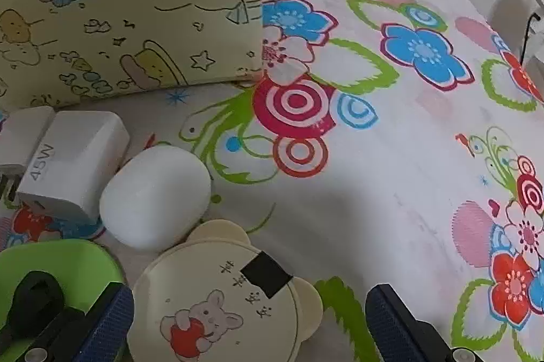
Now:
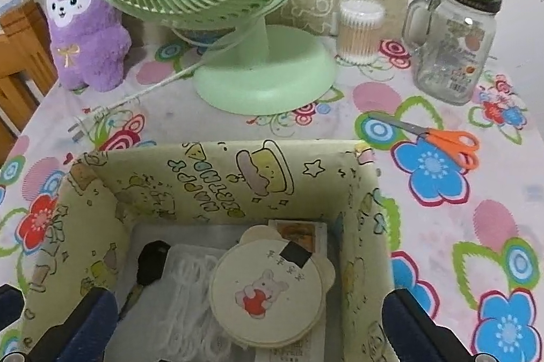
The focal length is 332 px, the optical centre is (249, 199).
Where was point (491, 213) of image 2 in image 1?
out of view
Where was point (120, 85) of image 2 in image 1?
out of view
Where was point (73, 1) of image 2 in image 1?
out of view
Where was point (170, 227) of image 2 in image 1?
hidden
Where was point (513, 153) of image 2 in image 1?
out of view
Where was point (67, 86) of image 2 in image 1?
out of view
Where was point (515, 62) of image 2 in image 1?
out of view
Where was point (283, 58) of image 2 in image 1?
out of view
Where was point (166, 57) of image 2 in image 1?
out of view
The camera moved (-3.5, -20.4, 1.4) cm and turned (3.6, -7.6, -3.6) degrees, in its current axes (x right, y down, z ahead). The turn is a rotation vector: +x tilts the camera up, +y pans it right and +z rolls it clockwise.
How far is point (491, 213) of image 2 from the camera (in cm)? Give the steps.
Same point in image 1: out of view, so can't triangulate
Estimated depth ≈ 24.8 cm
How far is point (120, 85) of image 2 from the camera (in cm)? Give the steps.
Same point in image 1: out of view, so can't triangulate
Estimated depth ≈ 41.9 cm
